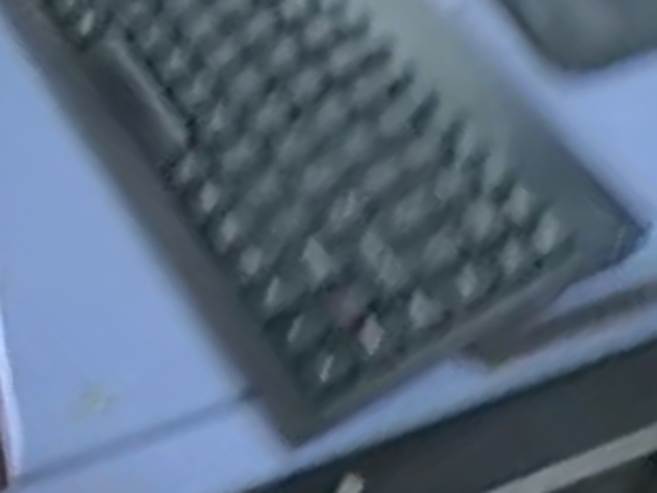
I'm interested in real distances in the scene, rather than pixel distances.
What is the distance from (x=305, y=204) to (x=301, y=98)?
0.163 ft

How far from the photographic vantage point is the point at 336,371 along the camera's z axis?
1.485 feet

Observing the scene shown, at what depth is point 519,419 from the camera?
18.07 inches

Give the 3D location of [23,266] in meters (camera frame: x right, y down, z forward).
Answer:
(-0.115, 0.007, 0.507)

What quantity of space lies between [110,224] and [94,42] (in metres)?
0.091

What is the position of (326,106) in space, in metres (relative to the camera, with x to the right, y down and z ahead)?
(-0.001, -0.053, 0.510)

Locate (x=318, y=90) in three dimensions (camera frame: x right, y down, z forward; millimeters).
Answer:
(-4, -60, 515)

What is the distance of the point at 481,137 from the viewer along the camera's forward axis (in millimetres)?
499

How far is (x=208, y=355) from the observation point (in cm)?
47.3

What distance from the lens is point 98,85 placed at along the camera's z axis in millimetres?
533

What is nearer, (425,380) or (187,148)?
(425,380)

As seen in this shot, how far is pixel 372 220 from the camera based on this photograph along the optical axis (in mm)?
479

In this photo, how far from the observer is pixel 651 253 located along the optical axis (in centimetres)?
49.8

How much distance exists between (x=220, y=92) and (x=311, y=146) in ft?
0.155

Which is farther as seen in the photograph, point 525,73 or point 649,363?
point 525,73

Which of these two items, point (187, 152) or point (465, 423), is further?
point (187, 152)

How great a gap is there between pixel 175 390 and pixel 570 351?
0.452 ft

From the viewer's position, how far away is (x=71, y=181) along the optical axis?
515mm

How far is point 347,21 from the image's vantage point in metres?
0.533

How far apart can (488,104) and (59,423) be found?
19.6cm
